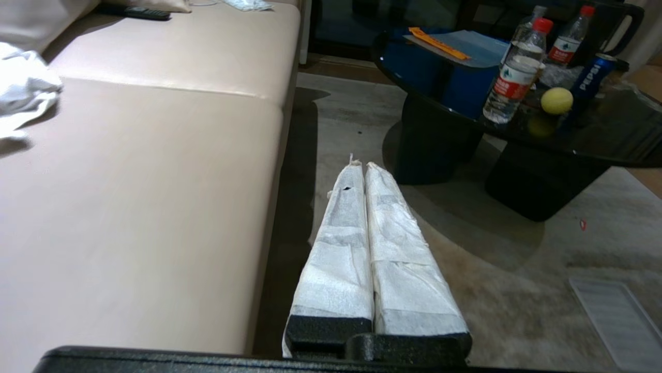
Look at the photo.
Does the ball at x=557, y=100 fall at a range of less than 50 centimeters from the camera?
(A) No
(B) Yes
(A)
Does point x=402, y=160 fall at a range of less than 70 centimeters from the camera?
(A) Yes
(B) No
(B)
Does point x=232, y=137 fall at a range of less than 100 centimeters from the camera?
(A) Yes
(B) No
(A)
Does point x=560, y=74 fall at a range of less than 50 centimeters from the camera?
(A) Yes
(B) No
(B)
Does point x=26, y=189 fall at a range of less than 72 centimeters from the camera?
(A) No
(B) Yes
(B)
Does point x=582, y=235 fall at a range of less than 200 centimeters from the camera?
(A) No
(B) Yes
(B)
